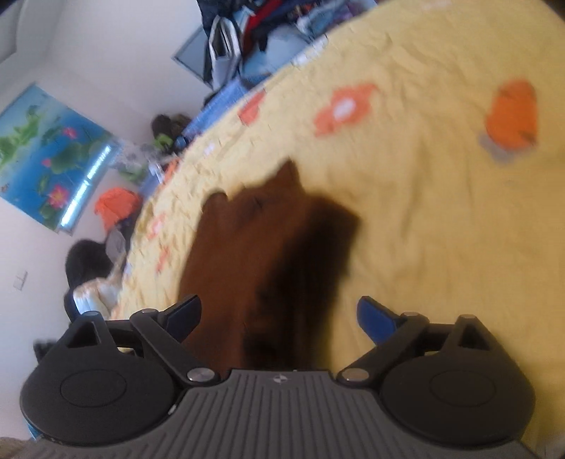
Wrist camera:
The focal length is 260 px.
Operator: How far is the spot at (139, 72) to the spot at (106, 220)? (in centimetres) Number only.
Robot: 185
Operator: How far does the spot at (106, 220) lie from the point of view of this shot? (in centimetres) Number only.
Robot: 142
Operator: With the spot at (207, 139) as zero, what's the depth of the spot at (177, 77)? (in centimetres) Number only.
Robot: 153
Operator: Who is nearer to the camera, the spot at (438, 147) or the spot at (98, 55)?
Robot: spot at (438, 147)
Operator: Estimate how far from the lens the spot at (139, 72) is. (in centimetres) Number only.
Robot: 213
